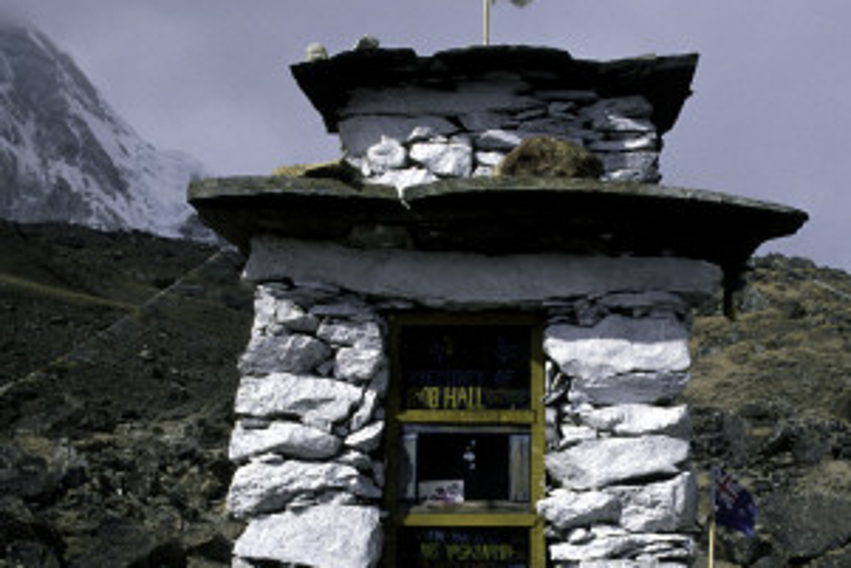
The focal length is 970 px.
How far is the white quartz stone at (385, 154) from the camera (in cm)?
642.6
